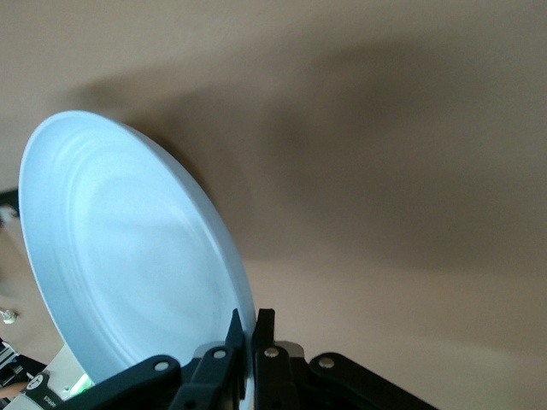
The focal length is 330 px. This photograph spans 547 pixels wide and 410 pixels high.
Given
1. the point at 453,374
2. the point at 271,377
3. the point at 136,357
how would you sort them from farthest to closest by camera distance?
the point at 453,374 > the point at 136,357 > the point at 271,377

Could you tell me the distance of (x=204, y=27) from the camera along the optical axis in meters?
0.291

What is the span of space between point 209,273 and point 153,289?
56 millimetres

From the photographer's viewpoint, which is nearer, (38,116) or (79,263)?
(79,263)

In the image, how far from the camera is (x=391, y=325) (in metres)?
0.380

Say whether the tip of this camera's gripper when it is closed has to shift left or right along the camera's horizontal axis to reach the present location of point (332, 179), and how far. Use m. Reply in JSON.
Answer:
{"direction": "right", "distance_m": 0.065}

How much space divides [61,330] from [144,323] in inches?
2.48

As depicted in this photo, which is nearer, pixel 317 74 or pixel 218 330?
pixel 218 330

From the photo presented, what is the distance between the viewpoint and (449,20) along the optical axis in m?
0.219

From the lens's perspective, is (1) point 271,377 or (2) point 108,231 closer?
(1) point 271,377

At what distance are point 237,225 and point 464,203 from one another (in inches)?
9.40

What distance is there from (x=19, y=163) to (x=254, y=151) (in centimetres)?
42.9

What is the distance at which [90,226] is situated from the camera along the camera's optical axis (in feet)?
0.725

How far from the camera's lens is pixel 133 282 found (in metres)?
0.222

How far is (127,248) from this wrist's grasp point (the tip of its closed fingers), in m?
0.104

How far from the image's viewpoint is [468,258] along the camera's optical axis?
11.78 inches

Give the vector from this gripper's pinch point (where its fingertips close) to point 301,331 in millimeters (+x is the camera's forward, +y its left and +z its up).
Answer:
(286, -46, -112)

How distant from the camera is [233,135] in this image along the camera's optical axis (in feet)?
1.103

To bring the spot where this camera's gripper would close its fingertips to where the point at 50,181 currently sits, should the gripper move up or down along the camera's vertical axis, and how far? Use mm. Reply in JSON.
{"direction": "up", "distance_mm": 75}

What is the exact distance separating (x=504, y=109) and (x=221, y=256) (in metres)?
0.223

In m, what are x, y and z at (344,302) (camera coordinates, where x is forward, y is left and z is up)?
(0.392, -0.082, -0.115)

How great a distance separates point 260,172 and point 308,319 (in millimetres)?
210

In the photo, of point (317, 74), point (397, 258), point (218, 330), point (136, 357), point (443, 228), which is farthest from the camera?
point (397, 258)

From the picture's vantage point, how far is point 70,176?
205 mm

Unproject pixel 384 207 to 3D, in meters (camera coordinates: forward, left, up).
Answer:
(0.309, -0.101, -0.002)

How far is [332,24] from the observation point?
249mm

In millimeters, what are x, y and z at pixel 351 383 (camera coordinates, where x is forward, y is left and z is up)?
(97, -23, -53)
